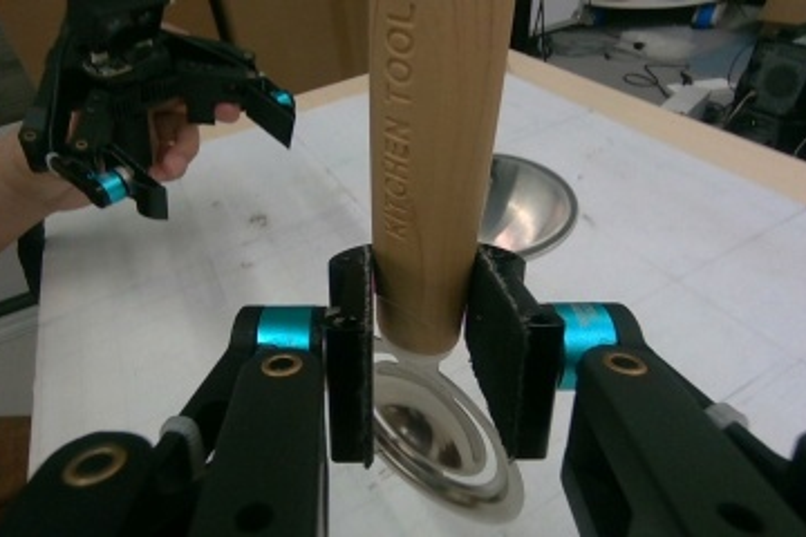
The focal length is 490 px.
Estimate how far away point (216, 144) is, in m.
0.52
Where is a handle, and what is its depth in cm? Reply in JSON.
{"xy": [439, 39], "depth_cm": 7.4}
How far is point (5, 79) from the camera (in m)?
2.34
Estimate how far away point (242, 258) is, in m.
0.36
